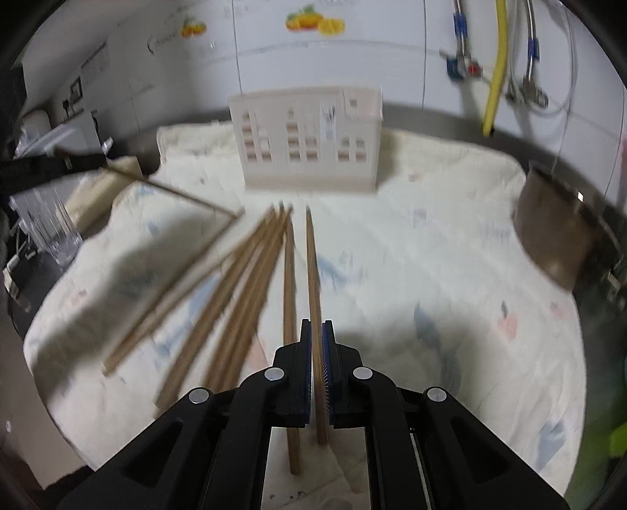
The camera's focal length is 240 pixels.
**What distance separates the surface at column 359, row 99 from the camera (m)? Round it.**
0.26 metres

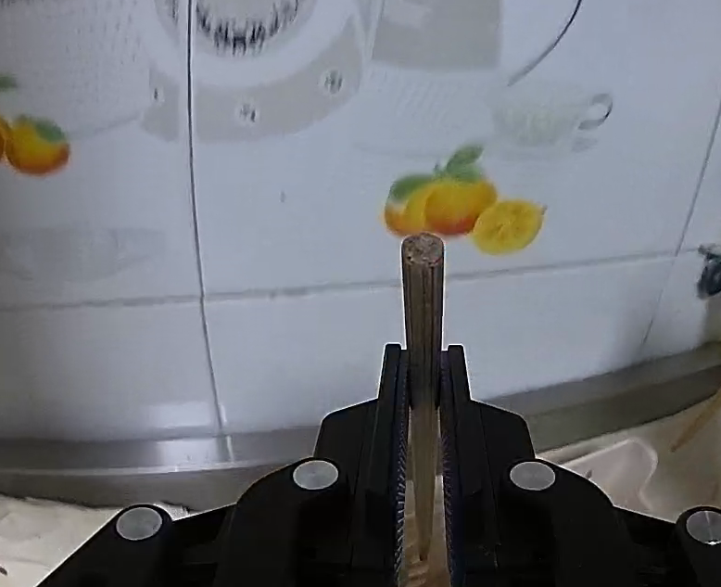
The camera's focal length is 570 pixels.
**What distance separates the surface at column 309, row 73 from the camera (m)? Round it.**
0.25 metres

